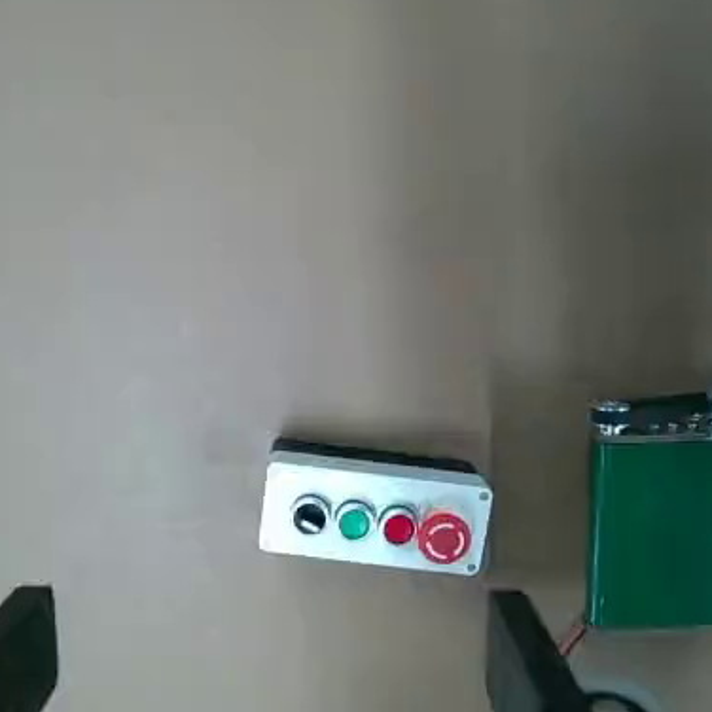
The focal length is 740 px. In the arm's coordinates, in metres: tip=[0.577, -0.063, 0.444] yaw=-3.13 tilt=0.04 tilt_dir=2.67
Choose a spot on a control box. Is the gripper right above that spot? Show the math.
Control box: at (356, 504)
Going straight down, the gripper lands at: (297, 346)
Error right in the image ~ 0.044 m
Error up in the image ~ -0.111 m
Image right, in the arm's axes = (cos(yaw), sin(yaw)) = (cos(-3.13), sin(-3.13)) = (-1.000, -0.012)
Image up, in the arm's axes = (-sin(yaw), cos(yaw)) = (0.012, -1.000)
Move = error right * image right + error up * image up = 0.044 * (-1.000, -0.012) + (-0.111) * (0.012, -1.000) = (-0.045, 0.110) m
Goal = tip + move = (0.577, -0.063) + (-0.045, 0.110) = (0.532, 0.047) m
Distance to move = sqrt((-0.045)**2 + 0.110**2) = 0.119 m
Lined up (within 0.02 m)? 0.119 >= 0.02, so no
